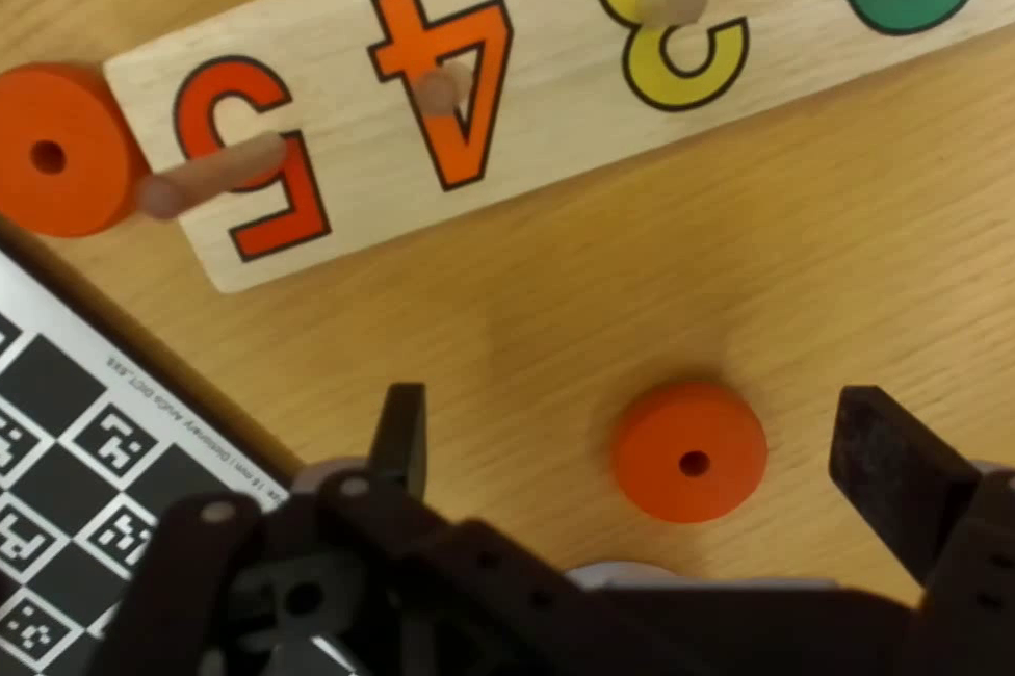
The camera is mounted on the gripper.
What does the orange disc measure across? Give it in inches. Answer: 1.5 in
Find the distance between the tabletop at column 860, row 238 and the camera. Give it in inches. Answer: 6.9 in
Could you estimate how far the orange disc is from the camera? Give it in inches. Answer: 7.2 in
